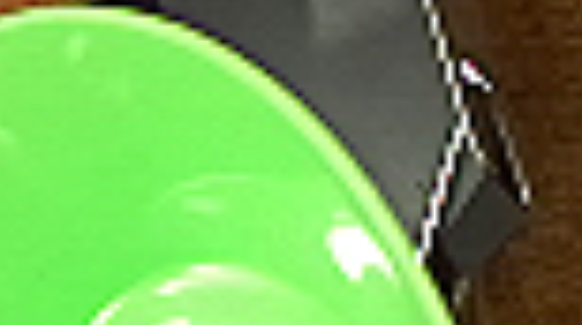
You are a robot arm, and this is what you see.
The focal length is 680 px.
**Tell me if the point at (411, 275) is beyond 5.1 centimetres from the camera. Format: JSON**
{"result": true}

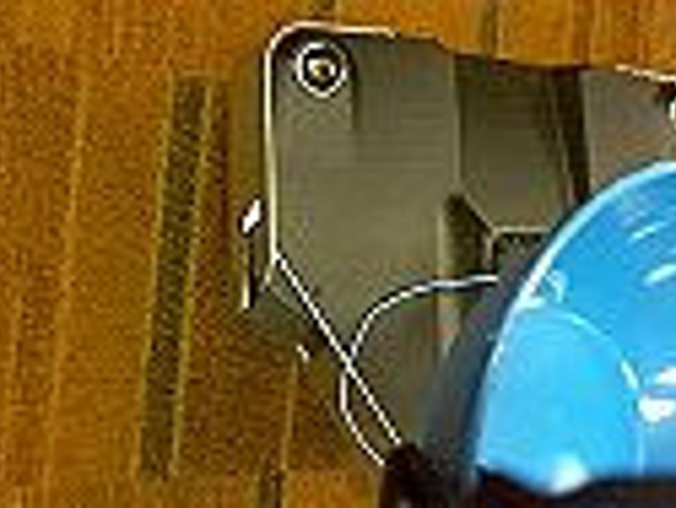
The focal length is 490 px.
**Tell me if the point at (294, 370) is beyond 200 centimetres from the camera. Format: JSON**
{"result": false}

